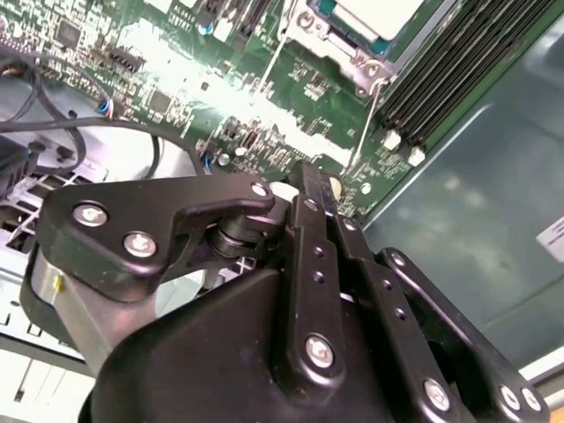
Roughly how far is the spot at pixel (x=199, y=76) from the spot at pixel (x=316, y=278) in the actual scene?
16.6 cm
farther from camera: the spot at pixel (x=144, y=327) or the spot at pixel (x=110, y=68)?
The spot at pixel (x=110, y=68)
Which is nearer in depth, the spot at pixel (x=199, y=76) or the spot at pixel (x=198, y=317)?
The spot at pixel (x=198, y=317)
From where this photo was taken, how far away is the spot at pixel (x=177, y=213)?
8.8 cm
